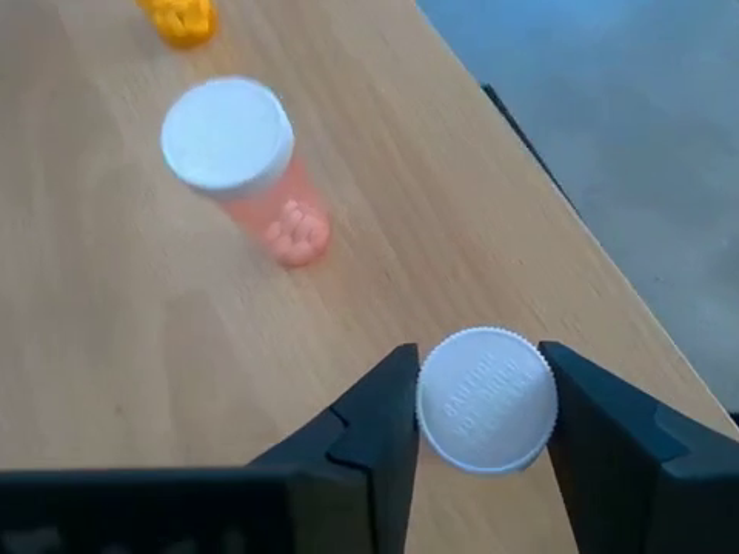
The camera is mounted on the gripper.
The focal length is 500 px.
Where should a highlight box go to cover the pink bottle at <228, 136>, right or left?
Left.
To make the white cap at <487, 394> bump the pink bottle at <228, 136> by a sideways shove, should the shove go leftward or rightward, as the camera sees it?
Leftward.
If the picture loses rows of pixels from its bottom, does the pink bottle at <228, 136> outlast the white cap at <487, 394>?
Yes.
